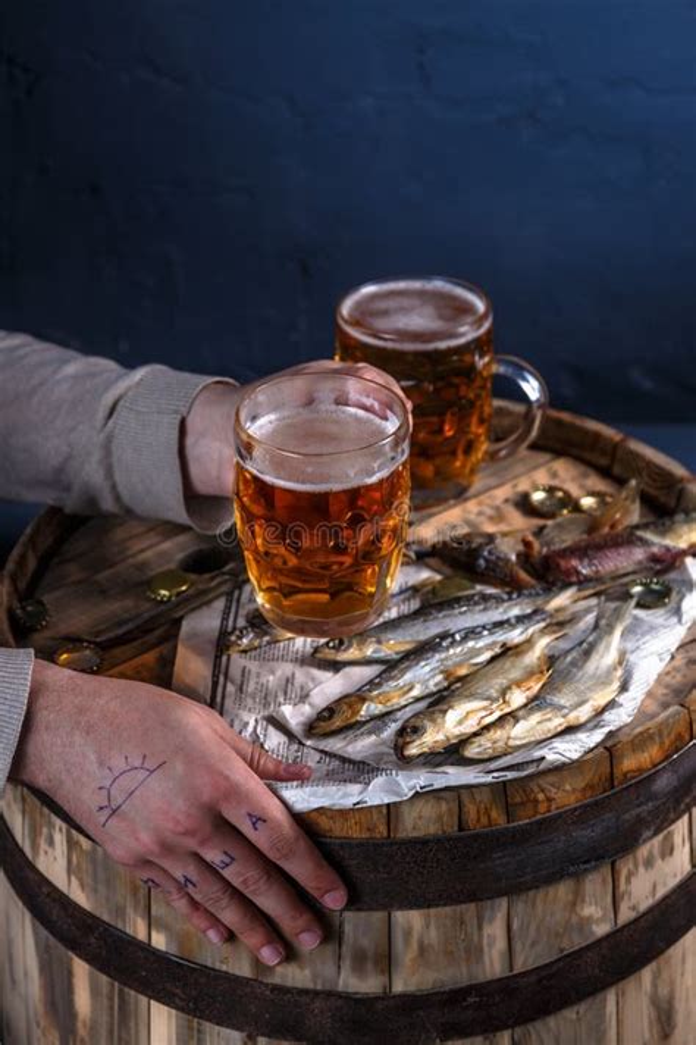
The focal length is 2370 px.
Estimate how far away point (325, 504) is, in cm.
110.9
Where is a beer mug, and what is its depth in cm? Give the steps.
Pixel: (320, 497)
Edges: (320, 371), (323, 635)
Span in pixels = sqrt((323 - 320)^2 + (635 - 371)^2) = 264 px
True span ≈ 12.7 cm
Depth = focal length * true span / span in pixels = 2370 * 12.7 / 264 = 114.0 cm
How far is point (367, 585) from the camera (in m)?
1.155
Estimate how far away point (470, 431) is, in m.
1.317
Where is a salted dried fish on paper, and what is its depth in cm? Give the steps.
Pixel: (441, 622)
Edges: (314, 654), (582, 590)
Span in pixels = sqrt((582 - 314)^2 + (654 - 590)^2) = 276 px
True span ≈ 13.8 cm
Depth = focal length * true span / span in pixels = 2370 * 13.8 / 276 = 118.5 cm
